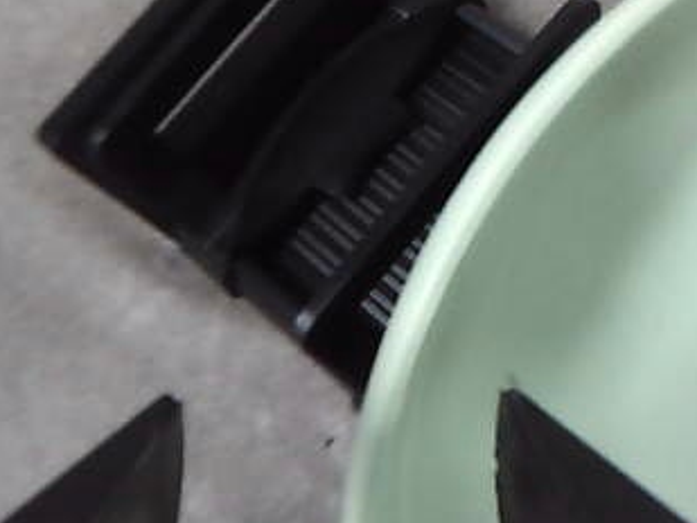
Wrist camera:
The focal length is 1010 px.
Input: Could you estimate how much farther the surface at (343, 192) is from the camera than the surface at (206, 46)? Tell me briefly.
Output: Estimated 3.9 centimeters.
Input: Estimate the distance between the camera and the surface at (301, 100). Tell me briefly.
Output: The camera is 29.7 centimeters from the surface at (301, 100).
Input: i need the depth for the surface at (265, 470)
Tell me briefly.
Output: Roughly 29.9 centimeters from the viewpoint.
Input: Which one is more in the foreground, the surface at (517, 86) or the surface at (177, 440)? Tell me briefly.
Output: The surface at (177, 440), by the look of it.
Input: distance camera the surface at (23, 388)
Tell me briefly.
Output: Maybe 32.4 centimeters.
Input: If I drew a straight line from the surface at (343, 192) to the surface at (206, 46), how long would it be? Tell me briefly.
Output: I get 6.3 centimeters.
